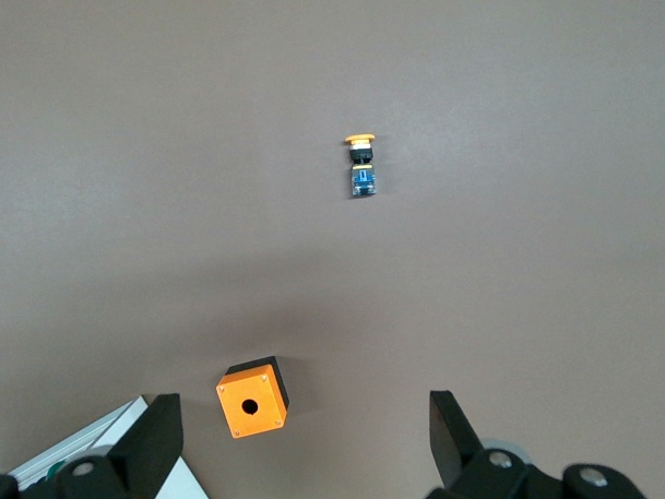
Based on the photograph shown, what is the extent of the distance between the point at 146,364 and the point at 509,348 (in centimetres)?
52.4

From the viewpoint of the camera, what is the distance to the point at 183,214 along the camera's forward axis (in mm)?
585

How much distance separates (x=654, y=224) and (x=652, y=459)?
1.126ft

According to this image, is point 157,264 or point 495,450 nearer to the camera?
point 495,450

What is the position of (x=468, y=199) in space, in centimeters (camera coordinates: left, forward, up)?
(-18.4, 56.7, 6.8)

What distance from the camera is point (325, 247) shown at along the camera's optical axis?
58.4 centimetres

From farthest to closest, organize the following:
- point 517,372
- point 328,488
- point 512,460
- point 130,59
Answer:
point 328,488
point 517,372
point 130,59
point 512,460

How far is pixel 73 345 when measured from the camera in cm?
61.9

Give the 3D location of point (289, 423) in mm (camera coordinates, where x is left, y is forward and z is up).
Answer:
(63, 625, -257)

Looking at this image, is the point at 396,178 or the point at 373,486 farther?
the point at 373,486

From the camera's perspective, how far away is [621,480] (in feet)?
0.310

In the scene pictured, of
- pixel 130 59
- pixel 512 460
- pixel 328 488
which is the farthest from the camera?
pixel 328 488

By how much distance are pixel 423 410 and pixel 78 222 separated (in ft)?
1.841

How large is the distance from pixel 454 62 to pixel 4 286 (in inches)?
27.68

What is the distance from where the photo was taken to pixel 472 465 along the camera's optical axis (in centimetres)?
10.6

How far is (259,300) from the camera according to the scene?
59.9 centimetres

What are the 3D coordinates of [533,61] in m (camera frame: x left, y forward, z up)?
(-0.259, 0.538, 0.242)

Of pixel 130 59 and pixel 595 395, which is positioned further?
pixel 595 395

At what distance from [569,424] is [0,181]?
881 mm

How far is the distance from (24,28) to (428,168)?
0.569 metres

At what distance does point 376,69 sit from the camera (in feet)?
1.796

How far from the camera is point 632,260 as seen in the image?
57.0 cm

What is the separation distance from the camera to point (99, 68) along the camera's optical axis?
1.838ft
